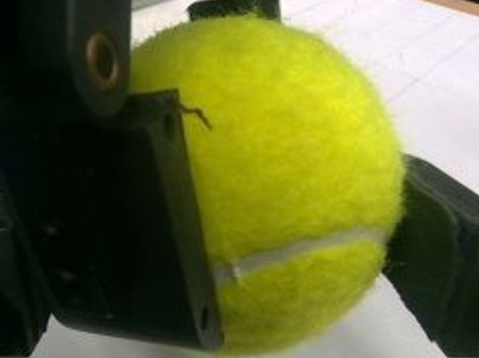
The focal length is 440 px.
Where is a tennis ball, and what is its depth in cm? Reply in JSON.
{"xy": [296, 154], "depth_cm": 5.5}
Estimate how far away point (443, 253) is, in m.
0.073
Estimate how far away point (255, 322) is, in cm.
6.3
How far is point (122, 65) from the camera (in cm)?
4.6
